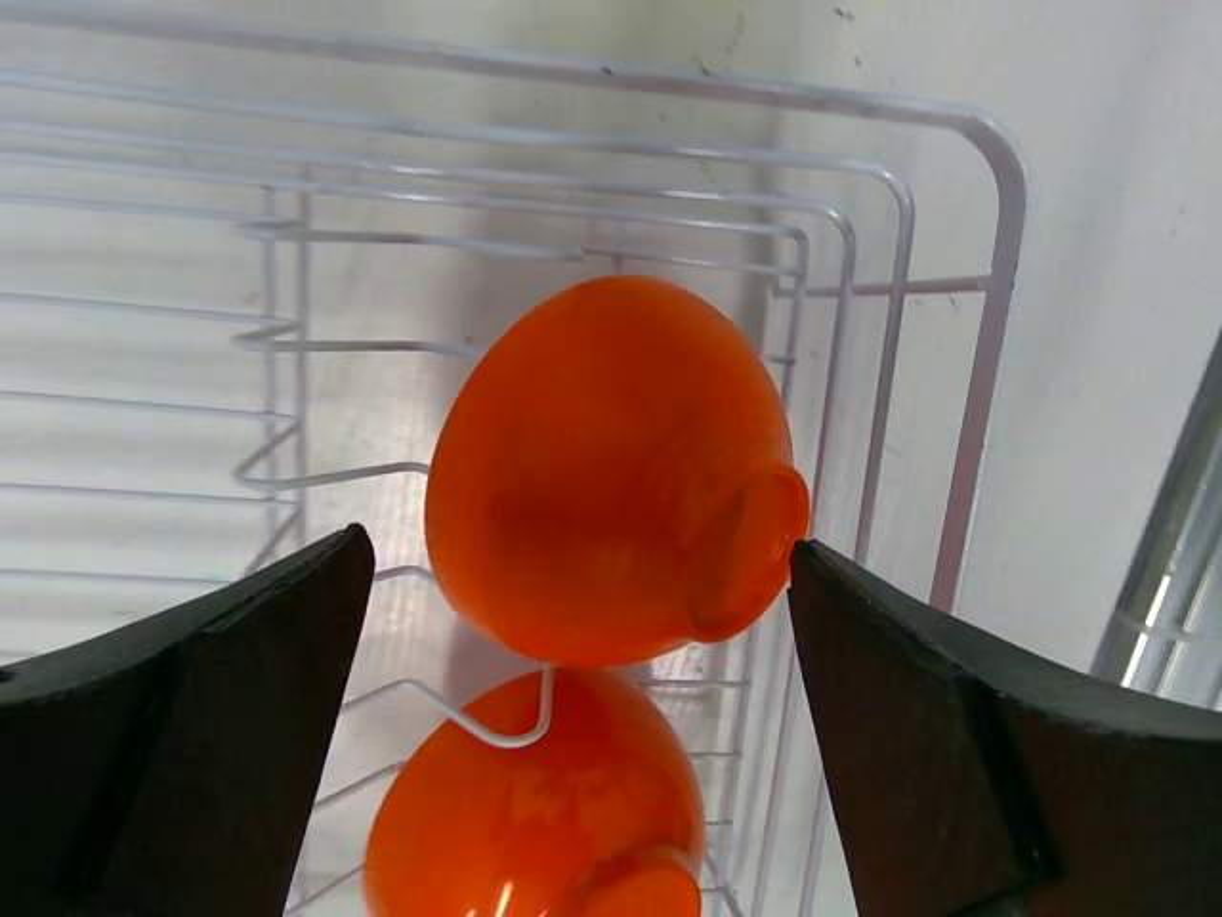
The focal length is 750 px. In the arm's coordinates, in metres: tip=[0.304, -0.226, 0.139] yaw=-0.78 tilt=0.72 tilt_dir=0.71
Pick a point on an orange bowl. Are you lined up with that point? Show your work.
Orange bowl: at (611, 469)
Spot straight below the gripper: (576, 533)
Gap right in the picture ≈ 0.007 m
Gap up in the picture ≈ 0.014 m
Picture right, in the arm's axes = (cos(yaw), sin(yaw)) = (cos(-0.78), sin(-0.78)) = (0.711, -0.703)
Picture up, in the arm's axes = (-sin(yaw), cos(yaw)) = (0.703, 0.711)
Move = gap right · picture right + gap up · picture up = 0.007 · (0.711, -0.703) + 0.014 · (0.703, 0.711) = (0.015, 0.005) m
Goal = tip + move = (0.304, -0.226) + (0.015, 0.005) = (0.319, -0.221) m
Distance to move = √(0.015² + 0.005²) = 0.016 m
Lined up (within 0.02 m)? 0.016 < 0.02, so yes
